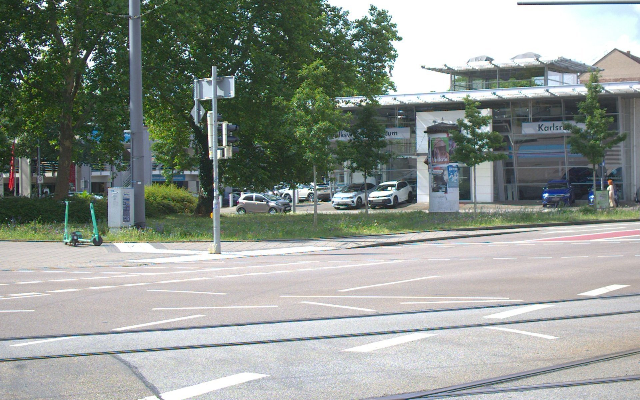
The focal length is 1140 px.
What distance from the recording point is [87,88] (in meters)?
48.4

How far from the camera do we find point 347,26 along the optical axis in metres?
54.5

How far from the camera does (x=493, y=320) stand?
12673mm

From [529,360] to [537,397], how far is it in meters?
1.73

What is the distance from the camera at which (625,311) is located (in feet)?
43.9

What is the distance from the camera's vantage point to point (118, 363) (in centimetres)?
993

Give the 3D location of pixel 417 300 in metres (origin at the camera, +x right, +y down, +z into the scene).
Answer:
(1.29, 1.35, 14.85)

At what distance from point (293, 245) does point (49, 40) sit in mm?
27883

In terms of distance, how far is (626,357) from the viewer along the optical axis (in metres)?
9.89

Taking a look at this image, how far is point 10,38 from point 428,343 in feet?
120

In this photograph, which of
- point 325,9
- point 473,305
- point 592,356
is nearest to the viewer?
point 592,356

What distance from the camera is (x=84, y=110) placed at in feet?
163

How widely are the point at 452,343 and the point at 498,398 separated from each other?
2764 mm

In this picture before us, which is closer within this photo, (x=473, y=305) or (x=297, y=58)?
(x=473, y=305)

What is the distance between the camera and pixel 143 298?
15.5 metres

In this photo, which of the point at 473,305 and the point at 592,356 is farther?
the point at 473,305

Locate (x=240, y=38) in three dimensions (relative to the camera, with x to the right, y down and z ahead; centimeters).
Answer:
(-359, -725, 5281)

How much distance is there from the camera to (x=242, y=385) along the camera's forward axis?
8.61m

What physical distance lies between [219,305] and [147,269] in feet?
27.0

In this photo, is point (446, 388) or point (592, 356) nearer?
point (446, 388)

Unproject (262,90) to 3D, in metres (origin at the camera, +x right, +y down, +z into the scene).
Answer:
(-2.38, -4.52, 49.18)

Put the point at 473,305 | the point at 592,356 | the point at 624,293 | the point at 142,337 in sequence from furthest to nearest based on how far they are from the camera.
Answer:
the point at 624,293, the point at 473,305, the point at 142,337, the point at 592,356

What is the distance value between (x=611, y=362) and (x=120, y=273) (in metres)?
13.4
